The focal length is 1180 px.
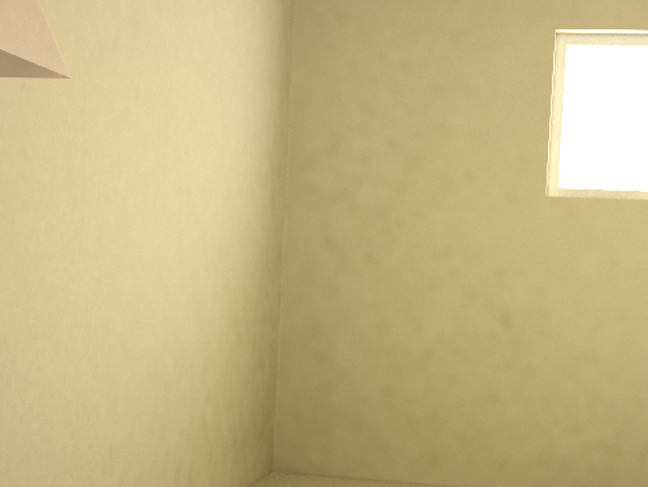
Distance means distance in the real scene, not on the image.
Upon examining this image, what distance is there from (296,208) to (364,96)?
687 mm

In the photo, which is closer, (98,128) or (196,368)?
(98,128)

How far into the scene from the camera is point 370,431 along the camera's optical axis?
6209mm

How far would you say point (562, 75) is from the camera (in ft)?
20.2

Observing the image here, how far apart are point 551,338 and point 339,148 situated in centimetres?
149

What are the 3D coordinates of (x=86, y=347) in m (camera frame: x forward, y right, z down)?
(3.83, -0.77, 0.34)

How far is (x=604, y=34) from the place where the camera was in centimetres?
612

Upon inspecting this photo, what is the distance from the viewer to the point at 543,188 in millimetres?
6067

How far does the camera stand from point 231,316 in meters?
5.44

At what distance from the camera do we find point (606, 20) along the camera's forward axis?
6.04 m

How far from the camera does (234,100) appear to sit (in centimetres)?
535

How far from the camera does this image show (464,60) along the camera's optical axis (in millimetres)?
6176

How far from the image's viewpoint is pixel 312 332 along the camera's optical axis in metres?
6.29

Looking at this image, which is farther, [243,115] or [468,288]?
[468,288]

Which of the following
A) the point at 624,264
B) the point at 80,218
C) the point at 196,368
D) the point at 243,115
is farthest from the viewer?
the point at 624,264

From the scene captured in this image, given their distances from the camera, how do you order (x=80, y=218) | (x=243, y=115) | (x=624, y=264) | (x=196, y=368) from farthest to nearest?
1. (x=624, y=264)
2. (x=243, y=115)
3. (x=196, y=368)
4. (x=80, y=218)

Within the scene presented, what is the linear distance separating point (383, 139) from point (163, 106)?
6.58 feet

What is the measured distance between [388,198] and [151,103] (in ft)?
7.02

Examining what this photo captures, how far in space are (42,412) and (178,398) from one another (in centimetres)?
125

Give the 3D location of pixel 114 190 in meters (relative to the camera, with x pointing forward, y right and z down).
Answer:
(4.02, -0.71, -0.18)

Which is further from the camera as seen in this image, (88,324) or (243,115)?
(243,115)

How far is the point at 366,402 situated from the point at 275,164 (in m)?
1.33

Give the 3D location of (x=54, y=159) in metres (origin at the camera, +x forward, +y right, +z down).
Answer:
(3.56, -0.80, -0.25)
